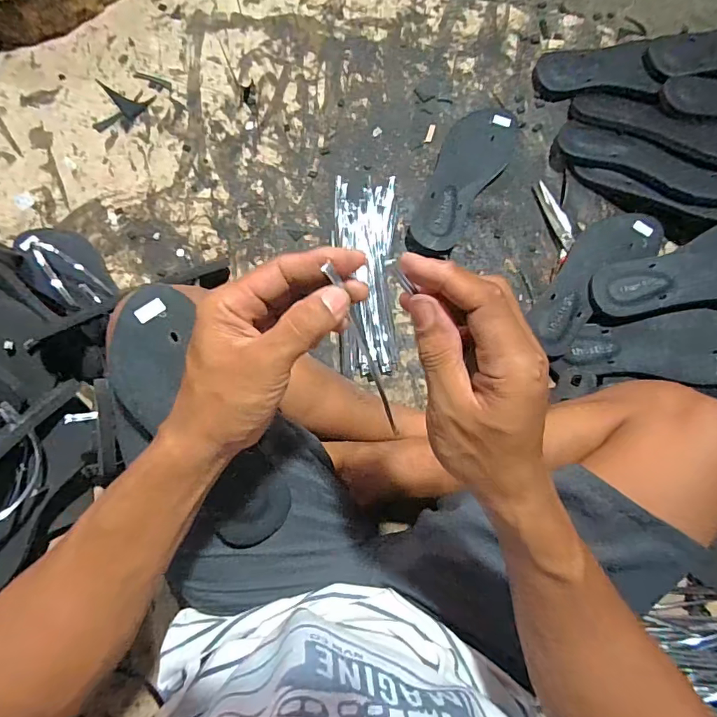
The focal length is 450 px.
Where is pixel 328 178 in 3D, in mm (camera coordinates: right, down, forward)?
(-44, -264, 660)

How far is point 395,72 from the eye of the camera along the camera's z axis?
675mm

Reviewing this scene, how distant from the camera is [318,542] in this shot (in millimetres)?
422

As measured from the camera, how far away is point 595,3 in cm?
67.2

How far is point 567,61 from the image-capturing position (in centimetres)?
64.1

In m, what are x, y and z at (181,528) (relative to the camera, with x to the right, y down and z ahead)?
(-0.110, 0.105, 0.279)

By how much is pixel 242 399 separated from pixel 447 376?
11.1 cm

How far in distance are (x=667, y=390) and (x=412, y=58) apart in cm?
58.5

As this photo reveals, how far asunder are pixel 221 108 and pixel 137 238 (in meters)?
0.233

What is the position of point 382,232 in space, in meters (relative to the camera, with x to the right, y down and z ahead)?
(0.034, -0.179, 0.639)

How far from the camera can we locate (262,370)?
0.240 meters

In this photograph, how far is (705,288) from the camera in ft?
1.859

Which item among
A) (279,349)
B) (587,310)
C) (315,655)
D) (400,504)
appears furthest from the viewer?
(587,310)

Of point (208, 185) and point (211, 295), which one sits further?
point (208, 185)

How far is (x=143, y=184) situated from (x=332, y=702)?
68.9 centimetres

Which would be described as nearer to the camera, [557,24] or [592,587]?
[592,587]

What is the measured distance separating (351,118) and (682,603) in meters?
0.809

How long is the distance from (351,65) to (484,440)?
66.0cm

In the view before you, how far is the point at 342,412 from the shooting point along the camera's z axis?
506 mm

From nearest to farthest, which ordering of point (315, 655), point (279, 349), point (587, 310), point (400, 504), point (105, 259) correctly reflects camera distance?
point (279, 349), point (315, 655), point (400, 504), point (587, 310), point (105, 259)

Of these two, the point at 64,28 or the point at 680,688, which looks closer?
the point at 680,688

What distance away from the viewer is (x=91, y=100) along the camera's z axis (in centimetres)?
68.5

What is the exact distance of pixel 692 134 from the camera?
0.601 metres
